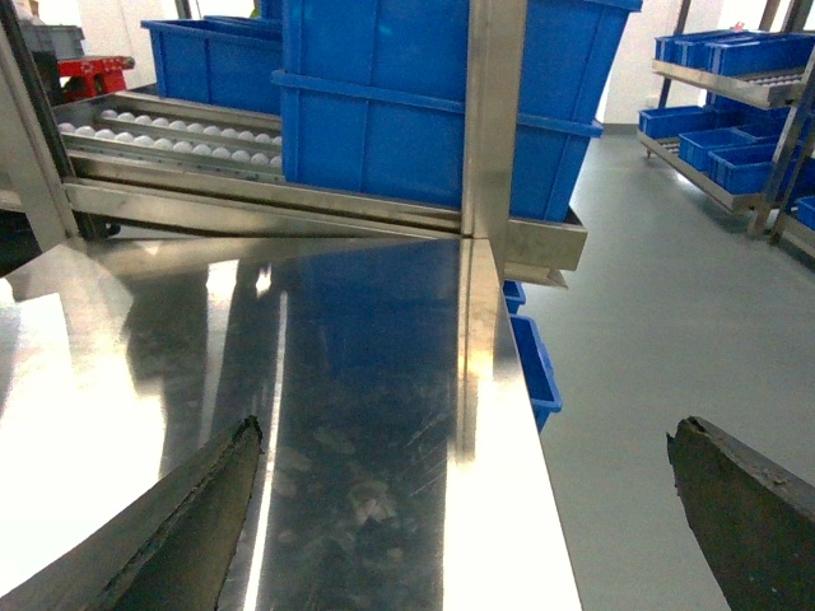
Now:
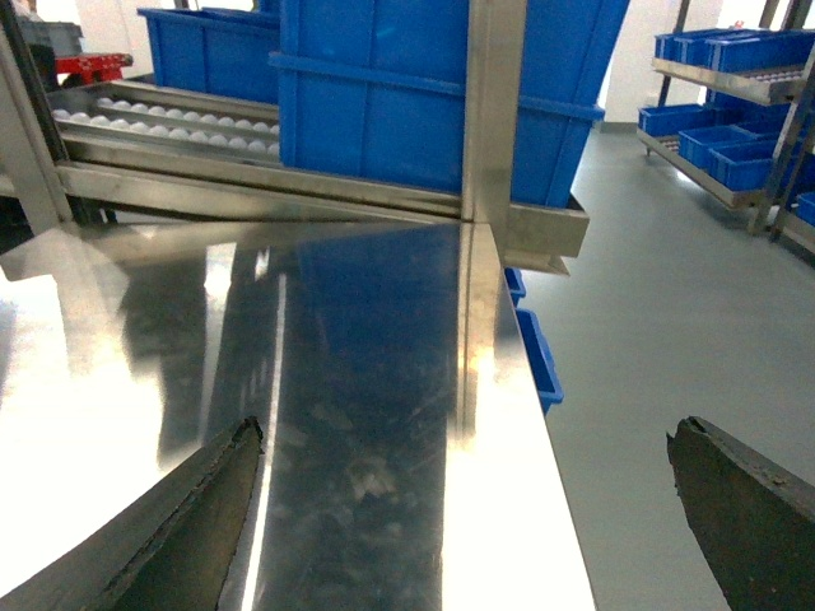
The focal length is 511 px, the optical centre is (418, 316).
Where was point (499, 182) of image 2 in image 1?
[499, 198]
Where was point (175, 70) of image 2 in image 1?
[178, 80]
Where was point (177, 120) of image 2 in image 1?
[181, 131]
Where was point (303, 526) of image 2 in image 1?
[308, 552]
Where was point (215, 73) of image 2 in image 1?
[218, 82]
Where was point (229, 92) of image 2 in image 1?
[231, 102]
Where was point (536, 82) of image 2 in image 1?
[535, 99]
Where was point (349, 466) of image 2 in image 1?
[352, 491]
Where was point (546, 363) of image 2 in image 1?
[546, 371]
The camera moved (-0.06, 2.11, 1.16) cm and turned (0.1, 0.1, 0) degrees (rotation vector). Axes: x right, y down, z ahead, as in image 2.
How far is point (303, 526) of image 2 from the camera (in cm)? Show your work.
In image 1: (308, 552)
Lens distortion: small
Corrected for the turn = (308, 552) rotated by (-0.1, -0.1, 0) degrees = (307, 553)
Disparity in y = 553 - 526 = 27 px
Pixels from centre = 553 - 316 = 237 px
Depth = (focal length * move down - pixels from centre * move ahead) / disparity = (511 * 2.11 - 237 * 1.16) / 27 = (1078.21 - 274.92) / 27 = 803.29 / 27 = 29.8 cm
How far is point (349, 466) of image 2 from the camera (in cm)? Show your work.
In image 1: (352, 491)
Lens distortion: small
Corrected for the turn = (352, 491) rotated by (-0.1, -0.1, 0) degrees = (351, 492)
Disparity in y = 492 - 466 = 26 px
Pixels from centre = 492 - 316 = 176 px
Depth = (focal length * move down - pixels from centre * move ahead) / disparity = (511 * 2.11 - 176 * 1.16) / 26 = (1078.21 - 204.16) / 26 = 874.05 / 26 = 33.6 cm
